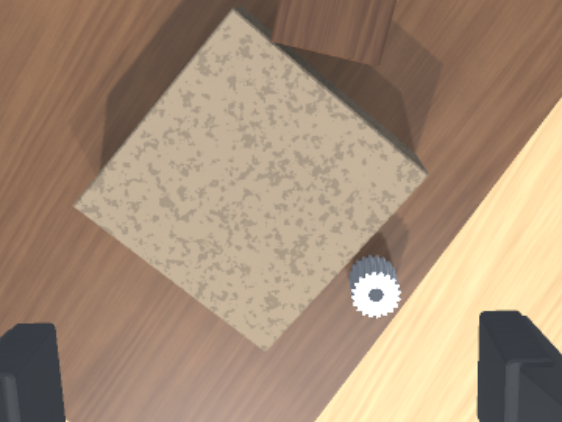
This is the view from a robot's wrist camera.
Query: the box near x=252, y=180 less than 20 cm from the end effector fingertips
Return a boolean.
Result: true
Query: Give the horizontal offset in the image from the fingertips to the gear near x=373, y=277. [centimetres] Leave out the unit. Count right as positive.
Result: 3.5
Query: How far does the hand have to reach forward to get level with the gear near x=373, y=277 (centimetres)? Leave out the unit.
Result: 13.1
